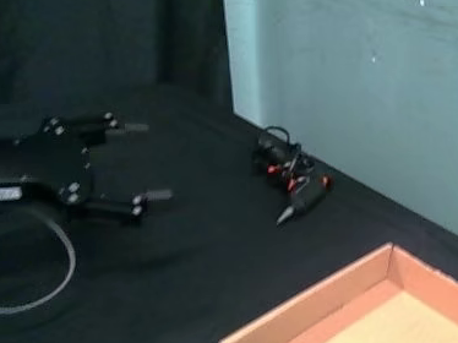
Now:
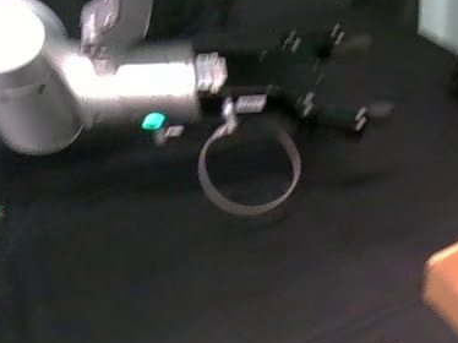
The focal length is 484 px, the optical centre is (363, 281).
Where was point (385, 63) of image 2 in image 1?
[188, 141]
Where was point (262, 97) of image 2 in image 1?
[16, 189]
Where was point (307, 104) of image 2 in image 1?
[71, 195]
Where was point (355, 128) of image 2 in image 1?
[132, 215]
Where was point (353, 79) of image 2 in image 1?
[153, 157]
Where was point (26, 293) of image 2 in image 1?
out of view
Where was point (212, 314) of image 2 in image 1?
out of view
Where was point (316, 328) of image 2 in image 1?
out of view
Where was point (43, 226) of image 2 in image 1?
out of view
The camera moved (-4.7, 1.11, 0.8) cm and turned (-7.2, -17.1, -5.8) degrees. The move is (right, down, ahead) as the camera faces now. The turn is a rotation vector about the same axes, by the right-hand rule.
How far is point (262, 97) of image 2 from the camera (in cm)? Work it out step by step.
Match in image 1: (16, 189)
Lens distortion: too large to triangulate
Depth: about 36.8 cm
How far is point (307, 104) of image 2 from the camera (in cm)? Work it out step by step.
Match in image 1: (71, 195)
Lens distortion: small
With the camera's turn undone = (71, 195) rotated by (7.2, 17.1, 5.8) degrees = (248, 124)
Parallax in x = 248 - 307 = -59 px
Pixels from centre = 248 - 363 = -115 px
Depth = (focal length * move right - pixels from centre * move ahead) / parallax = (484 * (-4.7) - (-115) * 0.8) / (-59) = (-2274.8 - (-92)) / (-59) = -2182.8 / (-59) = 37.0 cm
